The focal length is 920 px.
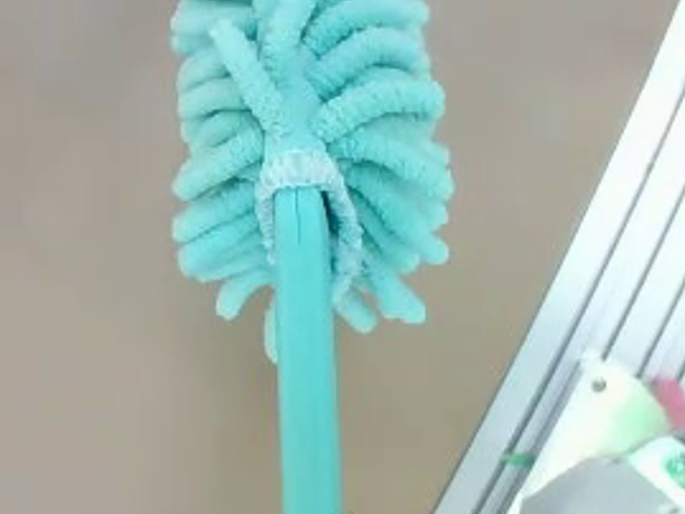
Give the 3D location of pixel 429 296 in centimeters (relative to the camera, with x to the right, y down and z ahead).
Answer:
(4.4, 2.0, 46.5)

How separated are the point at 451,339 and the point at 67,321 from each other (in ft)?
0.644

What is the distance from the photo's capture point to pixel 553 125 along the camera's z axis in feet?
1.505

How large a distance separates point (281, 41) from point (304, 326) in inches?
2.13

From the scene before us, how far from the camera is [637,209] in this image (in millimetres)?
608

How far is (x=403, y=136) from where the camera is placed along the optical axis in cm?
17.5

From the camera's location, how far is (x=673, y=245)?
0.613 m

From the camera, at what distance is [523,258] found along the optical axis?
1.530 feet

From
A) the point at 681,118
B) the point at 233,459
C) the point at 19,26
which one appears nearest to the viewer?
the point at 19,26

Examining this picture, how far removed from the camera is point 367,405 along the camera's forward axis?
0.471 meters

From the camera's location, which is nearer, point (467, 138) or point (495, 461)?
point (467, 138)

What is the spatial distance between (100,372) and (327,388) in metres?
0.330

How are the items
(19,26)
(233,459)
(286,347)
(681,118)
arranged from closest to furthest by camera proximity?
(286,347) → (19,26) → (233,459) → (681,118)

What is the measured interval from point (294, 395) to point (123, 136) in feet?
1.051

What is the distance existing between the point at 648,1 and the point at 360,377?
24.7 centimetres

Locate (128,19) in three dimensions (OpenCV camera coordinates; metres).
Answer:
(-0.103, -0.119, 0.439)

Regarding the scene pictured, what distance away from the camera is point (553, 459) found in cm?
61.5

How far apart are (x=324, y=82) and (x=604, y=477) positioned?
0.494 meters

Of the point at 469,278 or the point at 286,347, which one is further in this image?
the point at 469,278

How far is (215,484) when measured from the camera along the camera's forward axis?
47.0 cm

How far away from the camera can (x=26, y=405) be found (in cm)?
45.8

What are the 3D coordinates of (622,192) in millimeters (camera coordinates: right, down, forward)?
(189, -45, 605)

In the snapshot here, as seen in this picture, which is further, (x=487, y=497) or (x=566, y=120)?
(x=487, y=497)
